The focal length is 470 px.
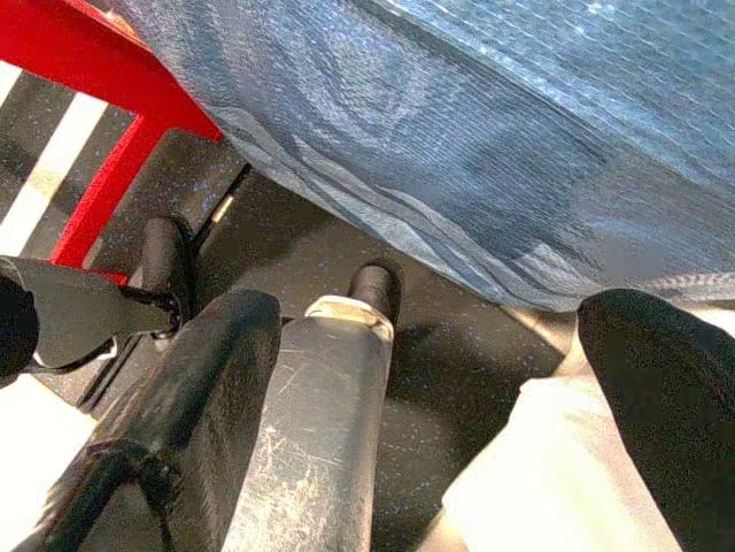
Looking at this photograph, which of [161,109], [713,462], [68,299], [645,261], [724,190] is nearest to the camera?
[713,462]

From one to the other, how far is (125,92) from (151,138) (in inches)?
2.90

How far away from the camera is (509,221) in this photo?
18.1cm

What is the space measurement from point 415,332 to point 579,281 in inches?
16.87

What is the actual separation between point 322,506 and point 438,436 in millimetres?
566

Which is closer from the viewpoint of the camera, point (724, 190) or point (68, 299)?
point (724, 190)

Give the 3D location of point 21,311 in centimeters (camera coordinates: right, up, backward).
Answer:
(-25.9, -3.1, -34.4)

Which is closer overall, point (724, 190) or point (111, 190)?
point (724, 190)

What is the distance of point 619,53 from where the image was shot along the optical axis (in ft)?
0.307

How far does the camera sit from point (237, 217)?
2.096 ft

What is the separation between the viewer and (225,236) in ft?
2.113

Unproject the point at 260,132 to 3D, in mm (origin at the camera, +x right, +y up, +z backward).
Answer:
(-66, 84, -285)

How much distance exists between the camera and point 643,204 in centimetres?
13.0

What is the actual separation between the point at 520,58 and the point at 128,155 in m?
0.516

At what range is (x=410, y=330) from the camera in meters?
0.628

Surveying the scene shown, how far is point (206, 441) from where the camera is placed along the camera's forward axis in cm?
6.1

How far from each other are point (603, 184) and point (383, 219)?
0.211m

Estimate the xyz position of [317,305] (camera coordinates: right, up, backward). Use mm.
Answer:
(-33, -24, -307)

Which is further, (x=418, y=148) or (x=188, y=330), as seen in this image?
(x=418, y=148)

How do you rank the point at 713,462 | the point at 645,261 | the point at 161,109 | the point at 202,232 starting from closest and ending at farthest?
1. the point at 713,462
2. the point at 645,261
3. the point at 161,109
4. the point at 202,232

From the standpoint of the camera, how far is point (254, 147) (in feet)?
1.057

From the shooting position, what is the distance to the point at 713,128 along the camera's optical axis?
97 millimetres

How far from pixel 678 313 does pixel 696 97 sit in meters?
0.046
